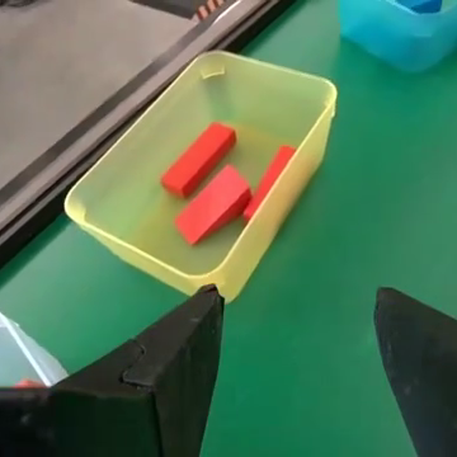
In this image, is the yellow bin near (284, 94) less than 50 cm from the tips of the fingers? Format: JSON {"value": true}
